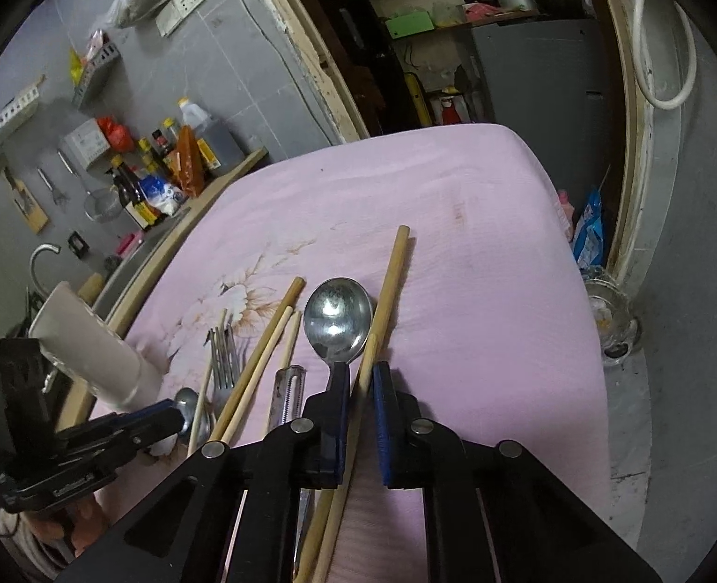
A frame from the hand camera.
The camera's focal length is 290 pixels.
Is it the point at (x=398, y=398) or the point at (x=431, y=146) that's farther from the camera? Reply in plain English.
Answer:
The point at (x=431, y=146) sits farther back.
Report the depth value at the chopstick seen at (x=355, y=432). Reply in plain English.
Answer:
I'd estimate 110 millimeters.
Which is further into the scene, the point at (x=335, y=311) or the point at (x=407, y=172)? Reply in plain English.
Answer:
The point at (x=407, y=172) is deeper.
